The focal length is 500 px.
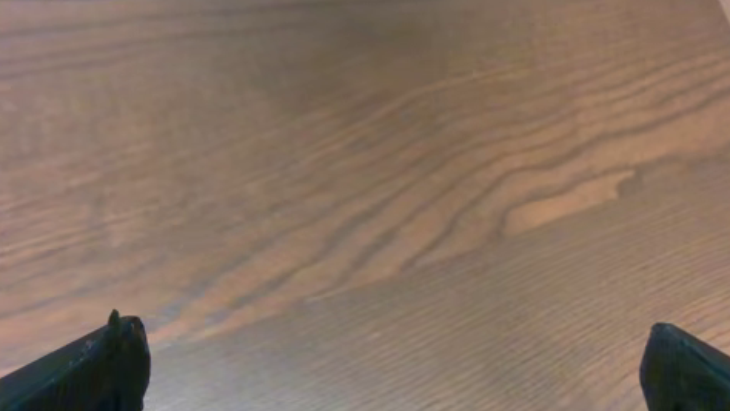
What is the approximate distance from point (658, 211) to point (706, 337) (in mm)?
101

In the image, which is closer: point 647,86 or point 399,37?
point 399,37

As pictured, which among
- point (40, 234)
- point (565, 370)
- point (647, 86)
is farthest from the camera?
point (647, 86)

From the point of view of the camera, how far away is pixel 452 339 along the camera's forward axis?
0.340 m

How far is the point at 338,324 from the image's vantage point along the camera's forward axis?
13.05 inches

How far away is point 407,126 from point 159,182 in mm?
172

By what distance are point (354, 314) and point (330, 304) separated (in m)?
0.018

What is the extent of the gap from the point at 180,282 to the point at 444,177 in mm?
189

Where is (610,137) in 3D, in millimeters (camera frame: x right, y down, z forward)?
(197, -54, 387)

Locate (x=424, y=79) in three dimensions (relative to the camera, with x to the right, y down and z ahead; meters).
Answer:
(0.045, -0.095, 0.370)

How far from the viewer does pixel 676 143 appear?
39.6cm

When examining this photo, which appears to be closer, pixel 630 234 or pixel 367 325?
pixel 367 325

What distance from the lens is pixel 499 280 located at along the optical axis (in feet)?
1.154

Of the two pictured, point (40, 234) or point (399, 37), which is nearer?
point (40, 234)

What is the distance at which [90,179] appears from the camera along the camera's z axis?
0.325m

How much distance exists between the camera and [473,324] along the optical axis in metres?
0.344

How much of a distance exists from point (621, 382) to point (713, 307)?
103mm

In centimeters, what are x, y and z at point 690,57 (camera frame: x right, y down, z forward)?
(28.7, -13.0, 41.4)

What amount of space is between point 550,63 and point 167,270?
0.321m

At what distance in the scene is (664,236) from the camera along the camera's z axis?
379 mm

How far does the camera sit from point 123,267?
319 mm

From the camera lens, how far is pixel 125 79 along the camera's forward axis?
1.108 feet

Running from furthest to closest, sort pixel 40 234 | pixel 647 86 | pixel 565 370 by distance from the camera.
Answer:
pixel 647 86, pixel 565 370, pixel 40 234
